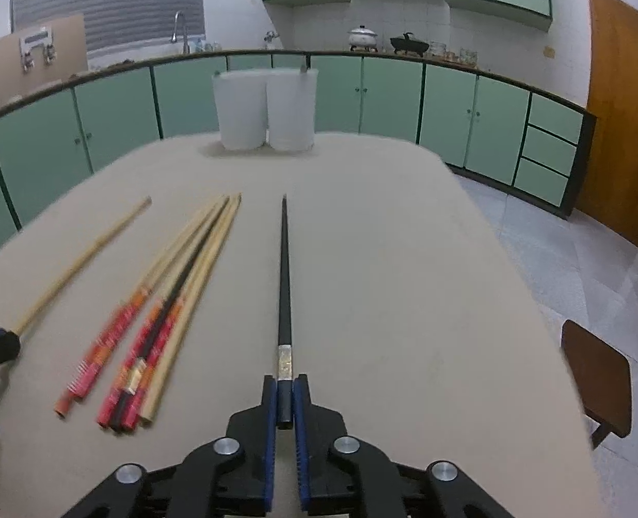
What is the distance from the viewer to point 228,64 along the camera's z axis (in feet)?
5.286

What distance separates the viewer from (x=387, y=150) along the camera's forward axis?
1.576 feet

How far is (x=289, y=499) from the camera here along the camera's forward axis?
0.094m

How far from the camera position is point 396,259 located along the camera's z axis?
0.752 ft

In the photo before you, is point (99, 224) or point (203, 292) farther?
point (99, 224)

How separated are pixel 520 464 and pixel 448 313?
4.00 inches

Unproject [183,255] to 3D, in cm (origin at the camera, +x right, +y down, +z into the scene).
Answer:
(-10.1, -0.5, 22.3)

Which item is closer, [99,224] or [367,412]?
[367,412]

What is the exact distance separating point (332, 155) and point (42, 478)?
1.509 feet

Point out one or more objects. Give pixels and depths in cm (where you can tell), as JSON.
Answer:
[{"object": "brown stool", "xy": [598, 375]}, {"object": "black chopstick", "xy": [284, 272], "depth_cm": 19.5}]

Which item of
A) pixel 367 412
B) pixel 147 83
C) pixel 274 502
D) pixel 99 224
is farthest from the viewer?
pixel 147 83

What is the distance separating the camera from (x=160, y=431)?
112 mm

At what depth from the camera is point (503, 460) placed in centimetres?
10.5

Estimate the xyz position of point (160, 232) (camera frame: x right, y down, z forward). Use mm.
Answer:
(-136, -26, 251)

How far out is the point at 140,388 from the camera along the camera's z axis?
4.92 inches

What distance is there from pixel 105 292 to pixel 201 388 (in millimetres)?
116

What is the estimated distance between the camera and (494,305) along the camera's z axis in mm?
192

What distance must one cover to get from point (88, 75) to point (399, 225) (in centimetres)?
154.3
